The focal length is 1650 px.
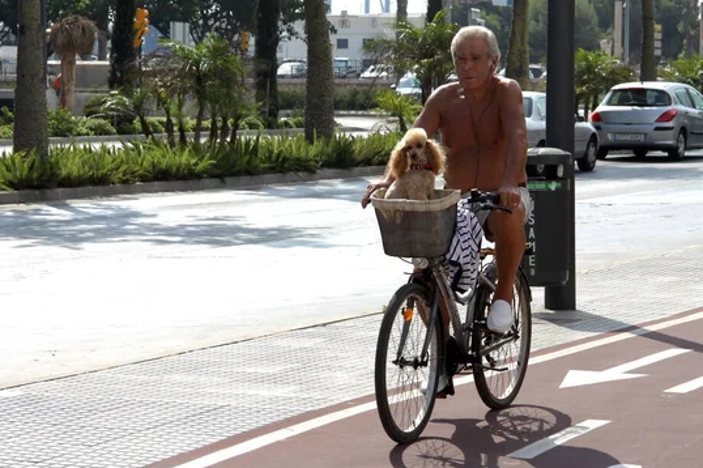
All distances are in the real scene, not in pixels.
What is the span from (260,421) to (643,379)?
7.03 feet

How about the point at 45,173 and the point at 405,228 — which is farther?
the point at 45,173

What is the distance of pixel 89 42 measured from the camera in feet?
160

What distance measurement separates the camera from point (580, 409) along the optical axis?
25.1 ft

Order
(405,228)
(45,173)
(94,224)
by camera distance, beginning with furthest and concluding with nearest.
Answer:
(45,173) → (94,224) → (405,228)

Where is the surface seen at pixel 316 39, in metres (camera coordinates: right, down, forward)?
(-0.62, -3.49, 29.60)

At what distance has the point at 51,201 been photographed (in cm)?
2207

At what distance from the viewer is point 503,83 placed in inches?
288

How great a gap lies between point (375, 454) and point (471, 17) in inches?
2496

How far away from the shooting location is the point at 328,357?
916 cm

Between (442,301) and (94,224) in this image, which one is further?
(94,224)

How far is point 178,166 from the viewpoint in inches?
985

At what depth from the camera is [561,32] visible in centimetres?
1075

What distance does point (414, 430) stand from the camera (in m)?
6.85

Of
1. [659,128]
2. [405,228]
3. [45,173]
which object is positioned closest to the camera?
[405,228]

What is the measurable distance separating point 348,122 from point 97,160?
29.2 m

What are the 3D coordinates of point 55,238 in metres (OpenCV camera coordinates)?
(-3.03, 0.05, 16.86)

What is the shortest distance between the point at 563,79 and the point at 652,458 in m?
4.55

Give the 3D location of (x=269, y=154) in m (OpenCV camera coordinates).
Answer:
(-1.34, -1.30, 27.00)

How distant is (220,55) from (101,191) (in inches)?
195

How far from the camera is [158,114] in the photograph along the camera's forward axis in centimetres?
4714

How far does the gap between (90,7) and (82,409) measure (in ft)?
243
